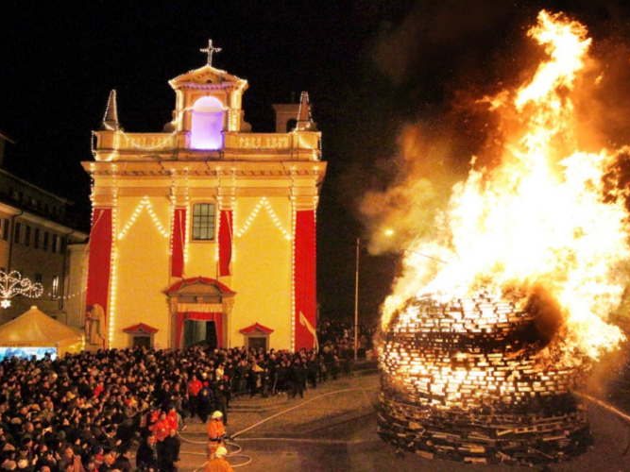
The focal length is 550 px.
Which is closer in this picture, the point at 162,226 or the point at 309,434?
the point at 309,434

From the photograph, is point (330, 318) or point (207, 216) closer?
point (207, 216)

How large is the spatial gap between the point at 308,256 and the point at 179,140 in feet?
28.5

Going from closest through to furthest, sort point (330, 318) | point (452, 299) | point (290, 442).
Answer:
1. point (452, 299)
2. point (290, 442)
3. point (330, 318)

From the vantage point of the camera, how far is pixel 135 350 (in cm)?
2188

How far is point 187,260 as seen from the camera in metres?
26.7

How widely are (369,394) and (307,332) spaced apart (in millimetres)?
6468

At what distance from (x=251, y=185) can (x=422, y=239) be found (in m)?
8.78

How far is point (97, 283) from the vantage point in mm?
26543

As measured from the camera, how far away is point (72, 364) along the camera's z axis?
17.8 metres

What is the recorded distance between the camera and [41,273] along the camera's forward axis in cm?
3658

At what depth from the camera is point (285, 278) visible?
26.4m

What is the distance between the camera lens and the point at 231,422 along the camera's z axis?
16.7 m

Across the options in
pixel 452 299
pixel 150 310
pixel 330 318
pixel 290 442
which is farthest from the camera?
pixel 330 318

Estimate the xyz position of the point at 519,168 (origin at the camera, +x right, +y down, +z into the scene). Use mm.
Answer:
(4818, -1595, 12948)

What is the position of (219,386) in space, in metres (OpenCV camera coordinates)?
(-2.84, 4.48, 16.34)

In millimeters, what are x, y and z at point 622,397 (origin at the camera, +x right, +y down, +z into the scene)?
(10651, 5603, 18957)

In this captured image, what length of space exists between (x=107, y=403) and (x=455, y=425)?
27.2 feet

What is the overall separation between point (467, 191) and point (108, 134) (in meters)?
19.8

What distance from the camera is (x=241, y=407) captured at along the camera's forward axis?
18225 mm

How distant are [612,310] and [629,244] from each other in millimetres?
3200

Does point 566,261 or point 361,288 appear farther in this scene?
point 361,288

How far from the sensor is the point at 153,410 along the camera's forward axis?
41.7ft
